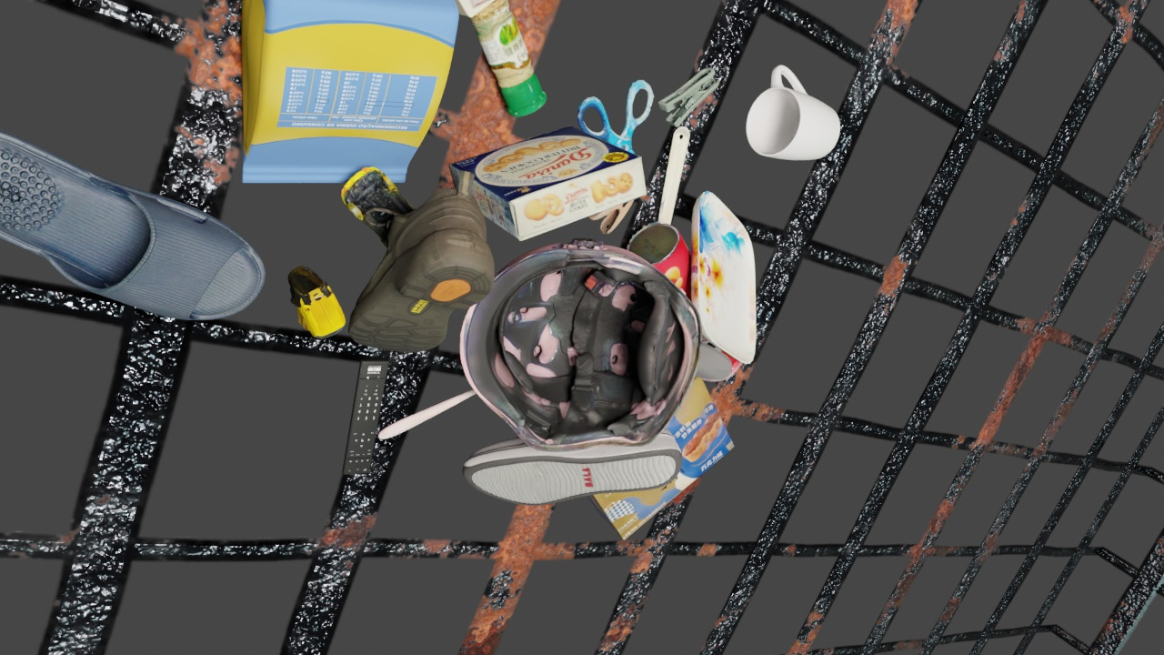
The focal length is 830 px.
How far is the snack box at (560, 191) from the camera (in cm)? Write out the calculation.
Opposite edges: (479, 209), (639, 156)
Actual span across the view ≈ 16.6 cm
Apparent span = √((639 - 479)² + (209 - 156)²) = 169 px
Depth = focal length · actual span / apparent span = 830 · 16.6 / 169 = 81.5 cm
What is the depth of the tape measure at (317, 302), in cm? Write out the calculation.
Opposite edges: (296, 267), (330, 335)
Actual span across the view ≈ 7.3 cm
Apparent span = √((330 - 296)² + (335 - 267)²) = 76 px
Depth = focal length · actual span / apparent span = 830 · 7.3 / 76 = 79.7 cm
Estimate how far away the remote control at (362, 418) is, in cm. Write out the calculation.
Opposite edges: (375, 361), (355, 474)
Actual span across the view ≈ 12.6 cm
Apparent span = √((375 - 355)² + (474 - 361)²) = 115 px
Depth = focal length · actual span / apparent span = 830 · 12.6 / 115 = 90.9 cm
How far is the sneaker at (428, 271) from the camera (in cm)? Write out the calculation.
Opposite edges: (379, 169), (380, 349)
Actual span across the view ≈ 17.1 cm
Apparent span = √((380 - 379)² + (349 - 169)²) = 180 px
Depth = focal length · actual span / apparent span = 830 · 17.1 / 180 = 78.9 cm
